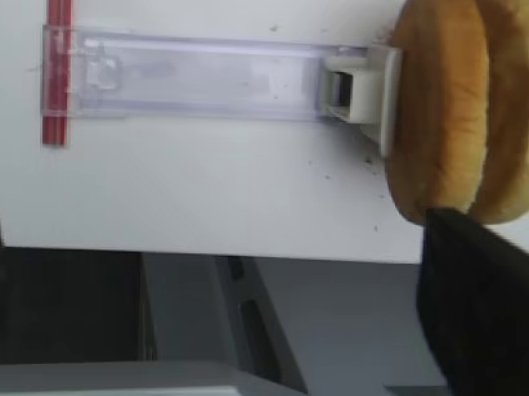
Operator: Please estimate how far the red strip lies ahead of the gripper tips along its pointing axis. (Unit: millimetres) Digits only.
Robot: 158
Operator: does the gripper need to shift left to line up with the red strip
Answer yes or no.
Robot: yes
